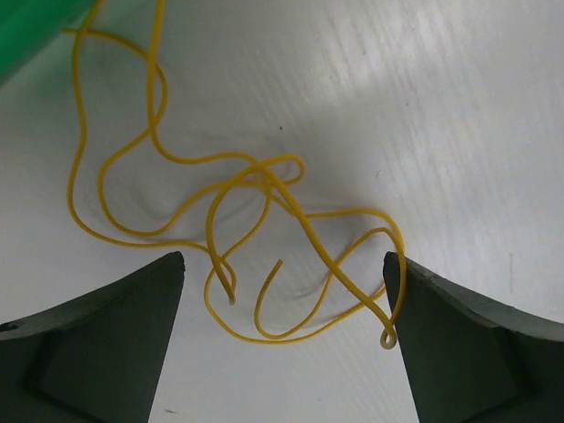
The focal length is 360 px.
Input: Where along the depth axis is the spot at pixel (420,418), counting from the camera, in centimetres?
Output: 11.0
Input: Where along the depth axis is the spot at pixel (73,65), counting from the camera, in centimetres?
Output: 12.5
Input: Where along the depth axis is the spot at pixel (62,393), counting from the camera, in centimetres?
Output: 7.0
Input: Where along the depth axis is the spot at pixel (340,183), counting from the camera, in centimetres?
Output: 14.5
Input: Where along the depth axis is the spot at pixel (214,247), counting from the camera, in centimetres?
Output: 15.8
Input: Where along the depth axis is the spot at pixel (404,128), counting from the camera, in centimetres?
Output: 13.6
